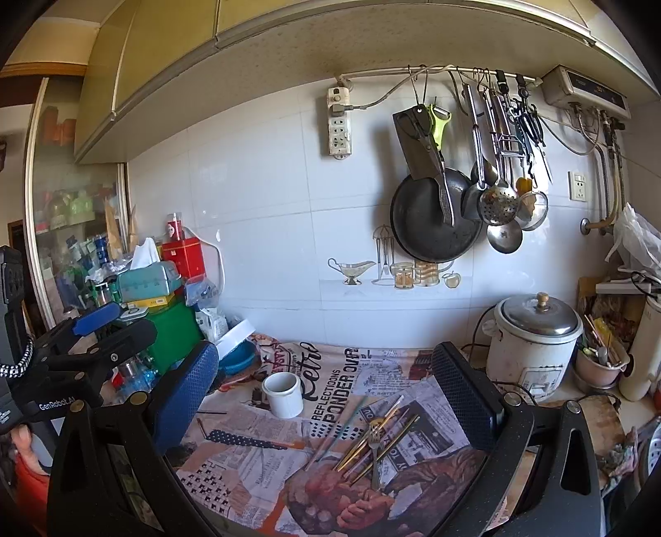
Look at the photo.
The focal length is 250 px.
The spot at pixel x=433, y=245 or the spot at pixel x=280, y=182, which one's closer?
The spot at pixel x=433, y=245
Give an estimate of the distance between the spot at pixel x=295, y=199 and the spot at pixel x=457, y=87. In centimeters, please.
About 56.3 cm
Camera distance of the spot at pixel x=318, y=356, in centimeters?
About 79.3 cm
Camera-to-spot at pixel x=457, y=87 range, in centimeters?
About 47.0 cm
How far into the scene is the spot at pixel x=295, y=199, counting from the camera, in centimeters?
About 69.8 cm
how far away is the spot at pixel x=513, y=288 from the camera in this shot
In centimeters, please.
About 58.7 cm
